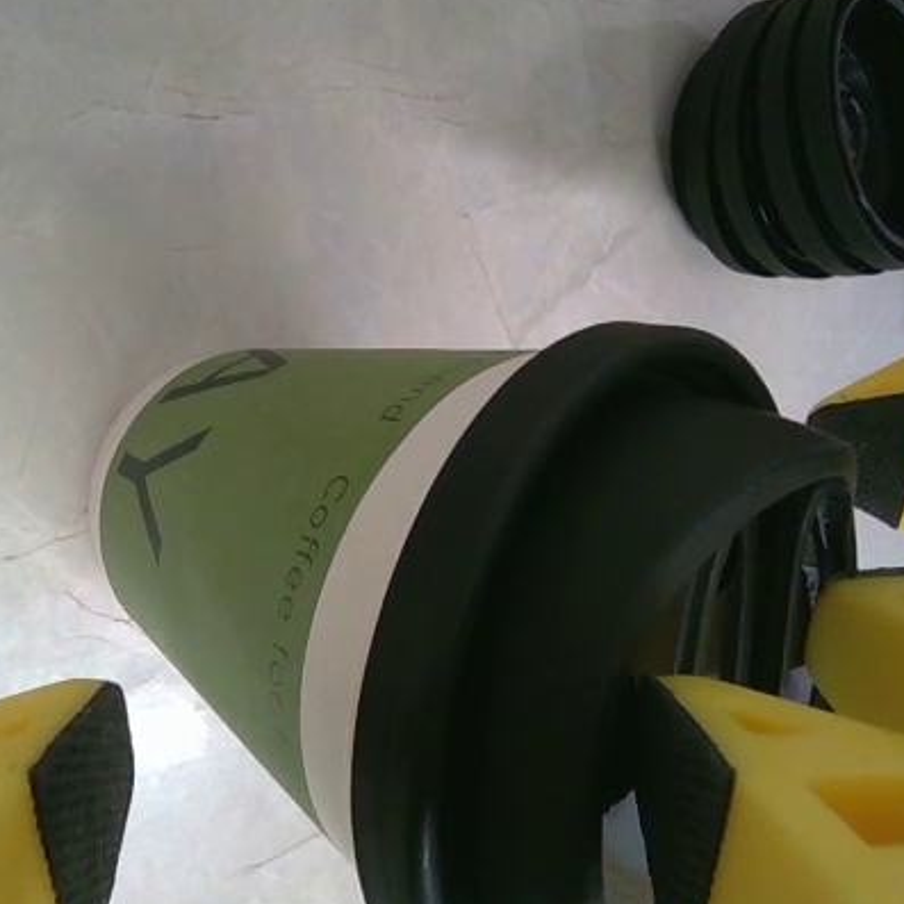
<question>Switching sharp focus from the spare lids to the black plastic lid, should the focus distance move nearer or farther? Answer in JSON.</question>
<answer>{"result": "nearer"}</answer>
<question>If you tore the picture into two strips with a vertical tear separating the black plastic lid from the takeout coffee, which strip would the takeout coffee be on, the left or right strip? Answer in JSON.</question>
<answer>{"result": "left"}</answer>
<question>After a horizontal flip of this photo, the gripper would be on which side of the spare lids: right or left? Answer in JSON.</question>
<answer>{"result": "right"}</answer>
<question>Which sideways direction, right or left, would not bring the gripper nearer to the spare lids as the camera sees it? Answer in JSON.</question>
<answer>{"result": "left"}</answer>
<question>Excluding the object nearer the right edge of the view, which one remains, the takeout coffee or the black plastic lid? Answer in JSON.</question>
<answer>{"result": "the takeout coffee"}</answer>
